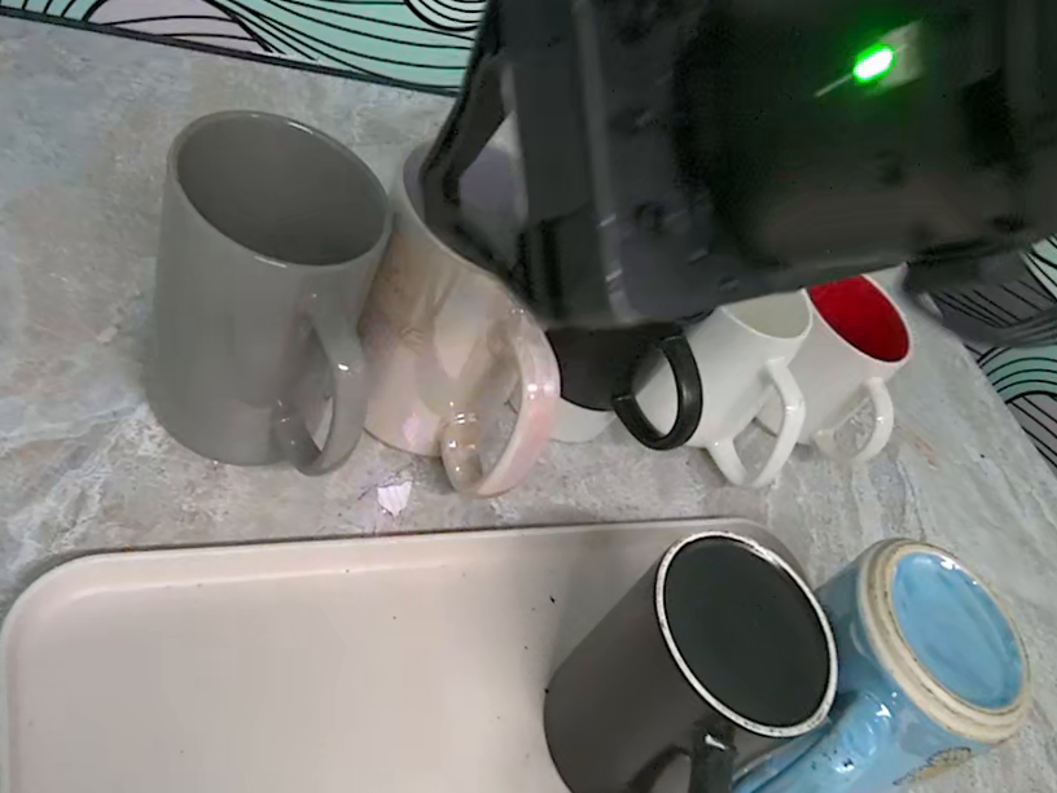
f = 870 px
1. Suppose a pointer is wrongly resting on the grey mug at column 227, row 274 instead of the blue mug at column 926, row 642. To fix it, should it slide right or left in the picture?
right
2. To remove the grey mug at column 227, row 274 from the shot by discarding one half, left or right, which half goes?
left
